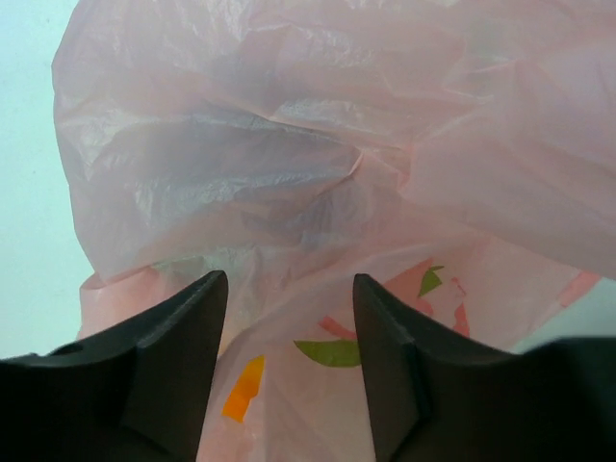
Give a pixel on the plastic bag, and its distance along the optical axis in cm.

column 269, row 164, 23.4 centimeters

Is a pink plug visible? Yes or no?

No

